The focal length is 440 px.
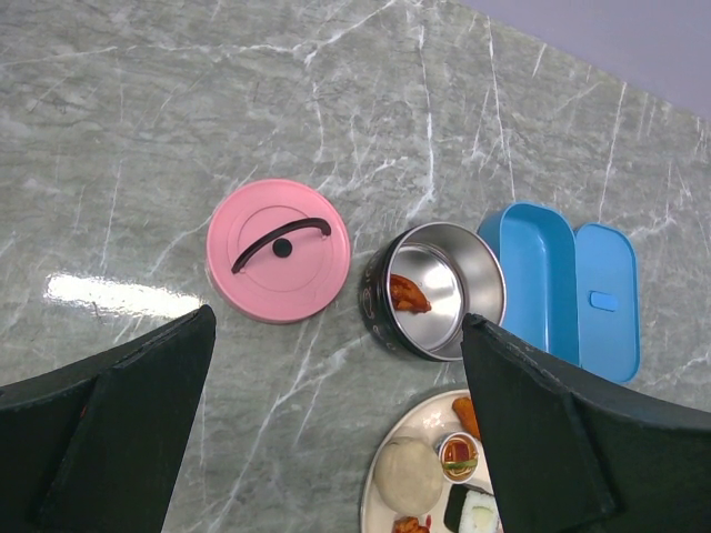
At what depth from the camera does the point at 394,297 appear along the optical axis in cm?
39.6

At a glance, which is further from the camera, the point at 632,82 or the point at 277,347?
the point at 632,82

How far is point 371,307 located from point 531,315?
0.664 ft

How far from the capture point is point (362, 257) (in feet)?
1.349

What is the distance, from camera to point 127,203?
13.52 inches

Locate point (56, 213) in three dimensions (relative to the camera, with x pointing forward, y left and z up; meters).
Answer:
(0.324, 0.224, 0.042)

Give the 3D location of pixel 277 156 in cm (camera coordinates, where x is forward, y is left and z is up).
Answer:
(39.9, 7.0, 10.4)

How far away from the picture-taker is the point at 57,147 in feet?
1.092

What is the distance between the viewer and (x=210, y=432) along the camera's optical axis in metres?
0.335

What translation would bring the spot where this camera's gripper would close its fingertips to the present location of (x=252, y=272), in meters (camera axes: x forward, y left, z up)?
(0.204, 0.076, 0.015)

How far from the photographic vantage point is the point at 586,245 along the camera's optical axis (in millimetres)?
514

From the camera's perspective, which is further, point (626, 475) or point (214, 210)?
point (214, 210)

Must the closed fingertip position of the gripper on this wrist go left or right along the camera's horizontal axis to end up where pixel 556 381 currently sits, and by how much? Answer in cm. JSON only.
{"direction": "right", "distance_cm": 4.6}

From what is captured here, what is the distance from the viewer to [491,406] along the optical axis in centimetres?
11.6

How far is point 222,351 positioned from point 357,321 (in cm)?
12.0

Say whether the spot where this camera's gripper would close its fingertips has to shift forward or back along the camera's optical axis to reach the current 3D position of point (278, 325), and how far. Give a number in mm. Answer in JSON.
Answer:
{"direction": "forward", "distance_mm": 220}

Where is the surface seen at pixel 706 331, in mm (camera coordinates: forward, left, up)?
(580, -475, -84)

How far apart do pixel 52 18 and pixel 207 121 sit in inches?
5.53

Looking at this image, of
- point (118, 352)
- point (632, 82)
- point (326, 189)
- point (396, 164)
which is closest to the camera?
point (118, 352)

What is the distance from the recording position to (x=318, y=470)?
35.9 cm

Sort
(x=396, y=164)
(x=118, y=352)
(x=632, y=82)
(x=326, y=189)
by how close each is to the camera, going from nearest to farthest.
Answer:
(x=118, y=352) → (x=326, y=189) → (x=396, y=164) → (x=632, y=82)

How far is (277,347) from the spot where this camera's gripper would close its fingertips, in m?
0.229

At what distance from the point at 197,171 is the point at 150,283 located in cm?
10.3

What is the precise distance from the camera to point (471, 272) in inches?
16.20

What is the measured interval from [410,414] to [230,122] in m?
0.305

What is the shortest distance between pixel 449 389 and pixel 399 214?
6.97 inches

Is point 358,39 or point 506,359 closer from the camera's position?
point 506,359
